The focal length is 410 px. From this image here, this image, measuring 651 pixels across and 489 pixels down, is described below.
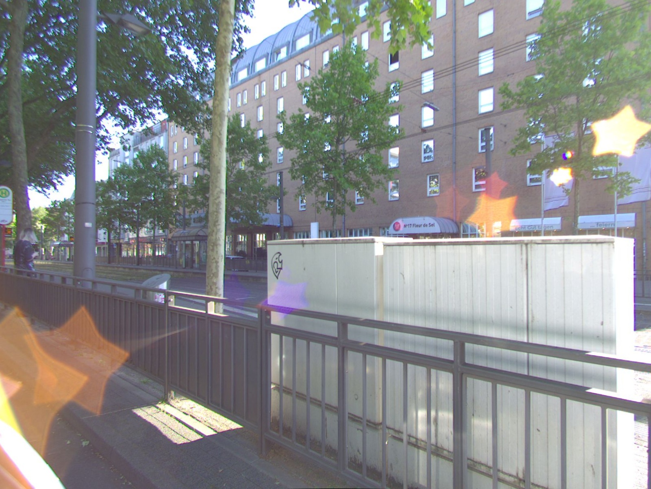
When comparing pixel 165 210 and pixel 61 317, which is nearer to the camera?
pixel 61 317

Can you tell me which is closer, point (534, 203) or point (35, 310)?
point (35, 310)

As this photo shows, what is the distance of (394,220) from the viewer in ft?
102

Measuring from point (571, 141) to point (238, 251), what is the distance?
4413 centimetres

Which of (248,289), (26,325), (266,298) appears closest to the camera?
(26,325)

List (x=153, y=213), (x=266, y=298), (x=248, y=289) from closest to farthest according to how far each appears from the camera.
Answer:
(x=266, y=298) < (x=248, y=289) < (x=153, y=213)

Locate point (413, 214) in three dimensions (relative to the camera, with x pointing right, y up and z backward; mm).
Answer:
(7277, 2392, -33184)

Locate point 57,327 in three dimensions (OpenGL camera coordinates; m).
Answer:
(-4.10, -1.24, -6.35)

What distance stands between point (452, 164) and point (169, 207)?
2872 centimetres

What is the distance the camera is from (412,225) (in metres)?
30.1

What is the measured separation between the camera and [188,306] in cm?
1055

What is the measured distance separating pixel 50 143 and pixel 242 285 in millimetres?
11311

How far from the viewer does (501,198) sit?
28048 millimetres

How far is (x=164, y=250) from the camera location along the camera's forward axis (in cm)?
6699

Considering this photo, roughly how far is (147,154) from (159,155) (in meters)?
1.47

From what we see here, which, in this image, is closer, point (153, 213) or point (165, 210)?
point (153, 213)

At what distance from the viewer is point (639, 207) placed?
22.5 m

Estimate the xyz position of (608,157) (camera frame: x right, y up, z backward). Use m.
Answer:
(9.17, 2.75, -12.87)

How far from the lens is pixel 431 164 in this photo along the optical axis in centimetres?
3214

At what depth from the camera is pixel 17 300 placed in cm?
860

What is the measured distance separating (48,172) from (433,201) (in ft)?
114

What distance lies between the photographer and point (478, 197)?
1154 inches

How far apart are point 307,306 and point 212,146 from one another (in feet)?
28.1
